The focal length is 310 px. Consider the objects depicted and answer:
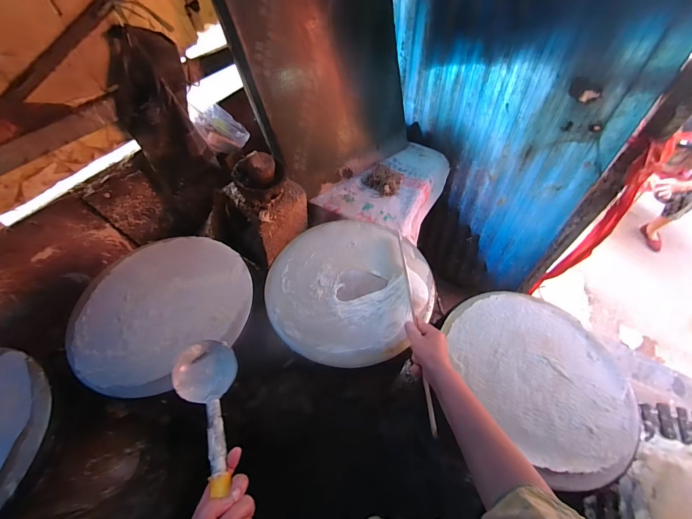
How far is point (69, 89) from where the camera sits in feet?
2.237

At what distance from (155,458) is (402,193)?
1.128 m

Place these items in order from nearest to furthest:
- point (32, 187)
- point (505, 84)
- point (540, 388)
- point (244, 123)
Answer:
1. point (540, 388)
2. point (32, 187)
3. point (505, 84)
4. point (244, 123)

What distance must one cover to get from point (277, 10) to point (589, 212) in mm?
1129

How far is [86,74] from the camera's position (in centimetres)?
69.2

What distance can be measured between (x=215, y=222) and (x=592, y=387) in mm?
1035

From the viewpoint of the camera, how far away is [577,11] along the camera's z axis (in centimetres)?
70.5

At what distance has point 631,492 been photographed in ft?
1.984

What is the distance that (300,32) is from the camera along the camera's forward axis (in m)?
0.843

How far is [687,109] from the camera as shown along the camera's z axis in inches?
28.90

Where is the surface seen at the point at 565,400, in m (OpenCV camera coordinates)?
(0.419, 0.268, 0.596)

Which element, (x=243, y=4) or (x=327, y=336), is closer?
(x=327, y=336)

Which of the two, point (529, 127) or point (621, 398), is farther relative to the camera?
point (529, 127)

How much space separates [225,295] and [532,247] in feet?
3.791

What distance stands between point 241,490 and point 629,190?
4.024 ft

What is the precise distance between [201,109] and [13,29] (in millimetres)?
390

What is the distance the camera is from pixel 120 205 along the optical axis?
0.882 metres

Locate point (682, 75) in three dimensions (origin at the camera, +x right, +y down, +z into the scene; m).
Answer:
(0.785, -0.429, 0.730)

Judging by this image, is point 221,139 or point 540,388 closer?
point 540,388

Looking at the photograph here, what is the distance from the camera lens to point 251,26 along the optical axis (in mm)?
769

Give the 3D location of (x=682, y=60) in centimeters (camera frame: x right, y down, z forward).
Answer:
(72.1, -42.8, 67.1)

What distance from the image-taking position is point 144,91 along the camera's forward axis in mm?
724

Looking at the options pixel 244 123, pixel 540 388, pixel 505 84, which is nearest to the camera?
pixel 540 388
